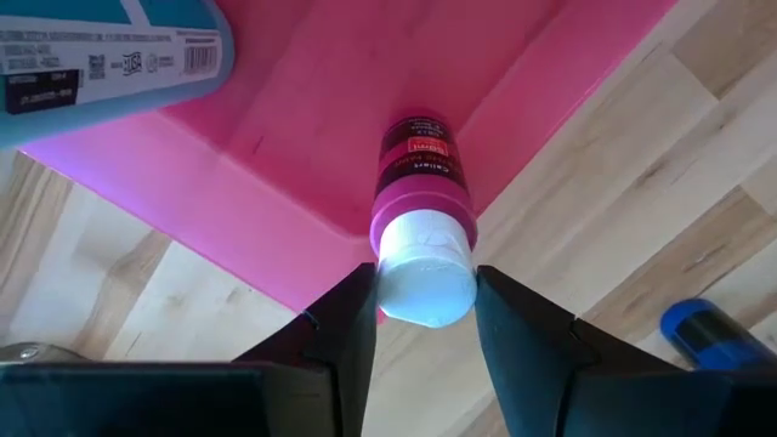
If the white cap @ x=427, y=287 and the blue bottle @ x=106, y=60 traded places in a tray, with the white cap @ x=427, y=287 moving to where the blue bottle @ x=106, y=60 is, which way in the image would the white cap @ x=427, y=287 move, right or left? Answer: left
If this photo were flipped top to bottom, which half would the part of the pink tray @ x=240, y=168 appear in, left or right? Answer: left
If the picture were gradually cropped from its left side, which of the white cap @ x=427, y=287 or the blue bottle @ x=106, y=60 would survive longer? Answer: the white cap
